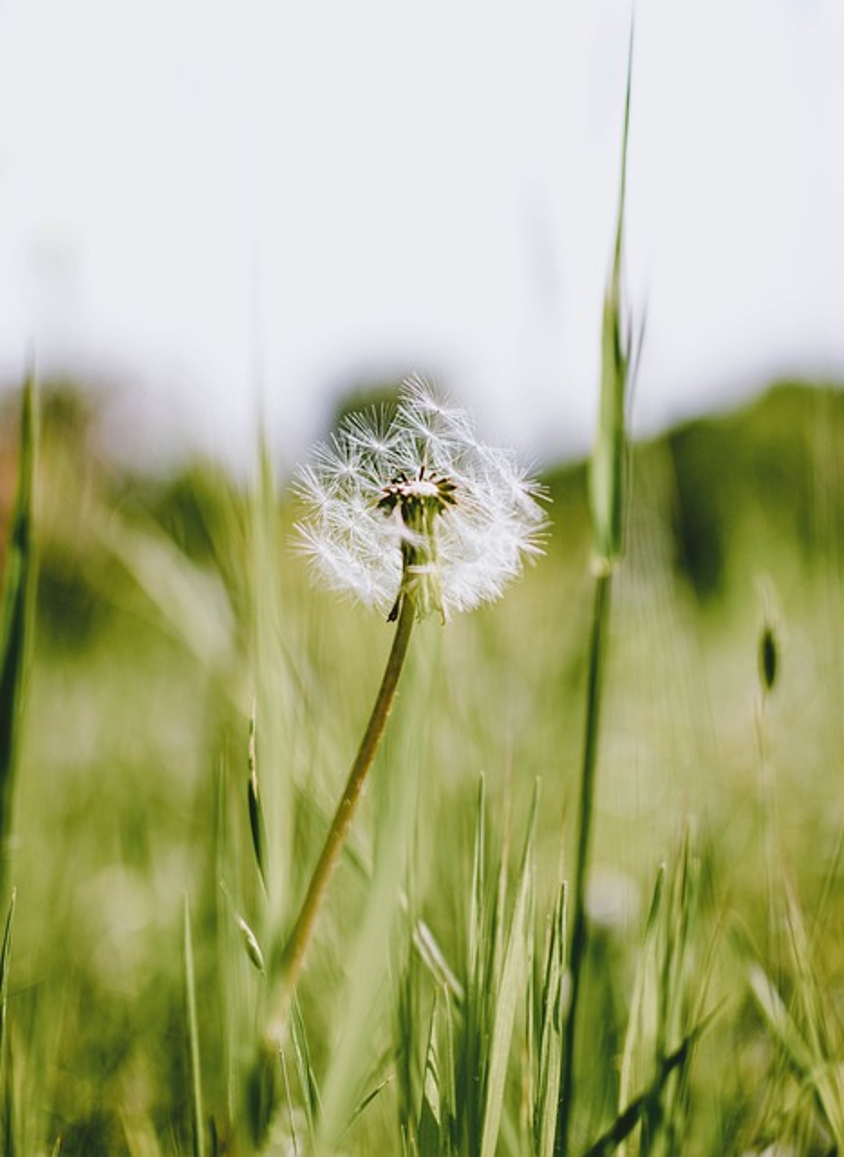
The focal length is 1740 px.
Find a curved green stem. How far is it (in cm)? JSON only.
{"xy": [347, 805], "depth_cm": 27.0}
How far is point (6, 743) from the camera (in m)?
0.302
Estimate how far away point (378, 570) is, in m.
0.315
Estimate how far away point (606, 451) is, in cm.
28.9
